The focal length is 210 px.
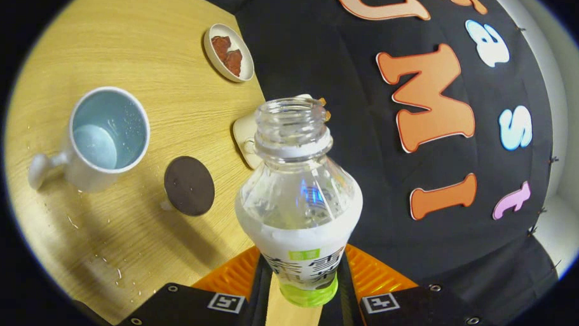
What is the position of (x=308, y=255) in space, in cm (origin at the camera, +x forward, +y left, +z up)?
(8.4, -0.8, -4.7)

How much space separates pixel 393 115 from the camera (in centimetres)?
53.7

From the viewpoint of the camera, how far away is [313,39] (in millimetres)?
524

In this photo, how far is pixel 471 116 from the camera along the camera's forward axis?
45.9cm

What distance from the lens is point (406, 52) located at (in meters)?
0.460

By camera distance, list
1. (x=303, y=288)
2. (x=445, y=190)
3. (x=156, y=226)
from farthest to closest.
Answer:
(x=445, y=190)
(x=156, y=226)
(x=303, y=288)

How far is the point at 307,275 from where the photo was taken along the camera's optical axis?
0.337 ft

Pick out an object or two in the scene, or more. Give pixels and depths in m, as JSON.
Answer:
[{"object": "bottle", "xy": [299, 202], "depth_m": 0.081}]

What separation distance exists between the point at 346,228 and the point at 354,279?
45 mm

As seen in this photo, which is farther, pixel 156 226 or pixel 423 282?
pixel 423 282

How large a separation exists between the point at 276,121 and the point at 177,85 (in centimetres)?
35.1

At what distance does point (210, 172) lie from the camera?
0.349m

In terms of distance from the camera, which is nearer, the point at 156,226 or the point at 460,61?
the point at 156,226

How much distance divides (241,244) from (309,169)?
33.7 cm

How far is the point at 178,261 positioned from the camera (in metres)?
0.225

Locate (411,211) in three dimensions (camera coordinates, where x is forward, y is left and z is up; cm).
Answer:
(61.6, -41.8, -19.5)

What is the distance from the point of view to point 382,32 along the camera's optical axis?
459 mm

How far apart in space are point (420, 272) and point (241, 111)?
3.448ft
